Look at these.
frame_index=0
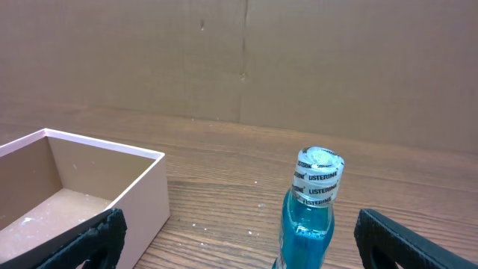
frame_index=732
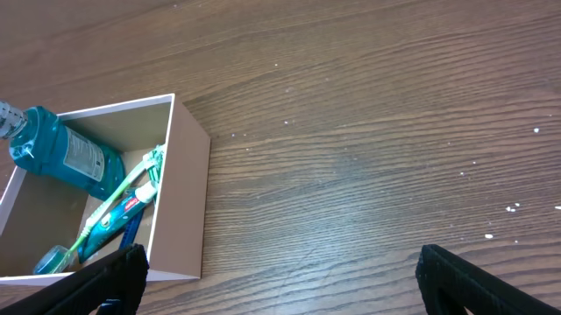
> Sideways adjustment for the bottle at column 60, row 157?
24.1 centimetres to the left
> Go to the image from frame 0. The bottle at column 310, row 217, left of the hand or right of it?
right
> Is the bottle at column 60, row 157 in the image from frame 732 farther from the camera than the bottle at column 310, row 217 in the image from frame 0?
yes
